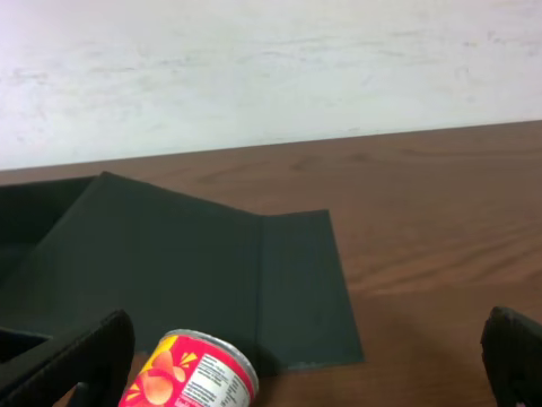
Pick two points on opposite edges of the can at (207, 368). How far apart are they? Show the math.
True size ≈ 6.2 cm
Edges: (141, 368), (253, 368)
Apparent size = 253 − 141 = 112 px
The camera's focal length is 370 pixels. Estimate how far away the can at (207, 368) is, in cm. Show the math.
Depth = focal length × true size ÷ apparent size = 370 × 6.2 ÷ 112 = 20.5 cm
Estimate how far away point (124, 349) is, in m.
0.091
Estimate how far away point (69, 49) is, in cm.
53.4
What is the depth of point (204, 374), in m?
0.192
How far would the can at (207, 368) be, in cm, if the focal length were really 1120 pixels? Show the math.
Depth = focal length × true size ÷ apparent size = 1120 × 6.2 ÷ 112 = 62.0 cm
